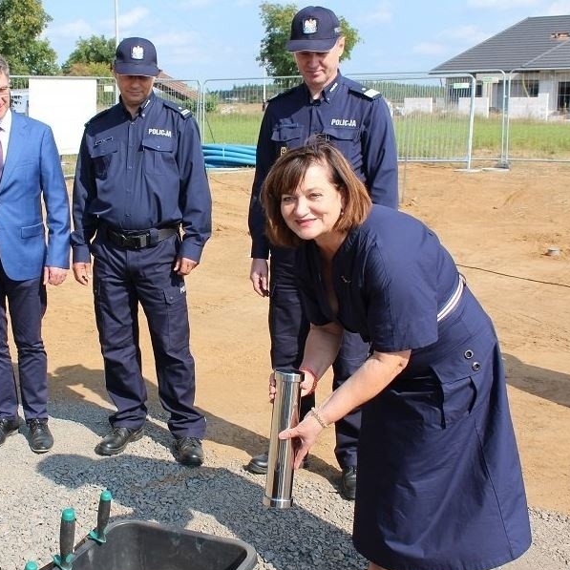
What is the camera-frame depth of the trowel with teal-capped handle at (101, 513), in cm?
308.4
